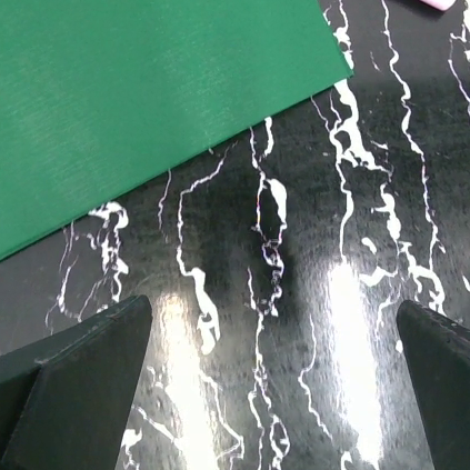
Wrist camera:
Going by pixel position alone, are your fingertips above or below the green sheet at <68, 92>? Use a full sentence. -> In the picture, the fingertips are below the green sheet at <68, 92>.
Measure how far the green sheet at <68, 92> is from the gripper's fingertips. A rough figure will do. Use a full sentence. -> The green sheet at <68, 92> lies roughly 0.20 m from the fingertips.
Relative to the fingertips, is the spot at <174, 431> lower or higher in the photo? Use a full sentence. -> The spot at <174, 431> is lower in the photo.
